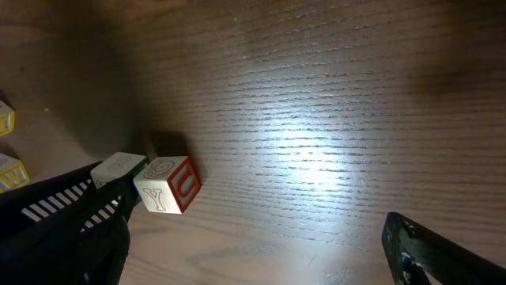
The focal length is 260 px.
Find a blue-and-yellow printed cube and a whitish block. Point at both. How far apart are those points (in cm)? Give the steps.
Blue-and-yellow printed cube: at (14, 178), depth ~ 27.0 cm
Whitish block: at (168, 182), depth ~ 16.1 cm
Offset in the image plane ~ 20.0 cm
Depth offset = 27.0 - 16.1 = 10.9 cm
Distance = sqrt(offset in the image plane**2 + depth offset**2) = sqrt(20.0**2 + 10.9**2) = 22.8 cm
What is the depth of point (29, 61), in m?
0.192
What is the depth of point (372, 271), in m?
0.182
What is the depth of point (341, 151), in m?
0.144
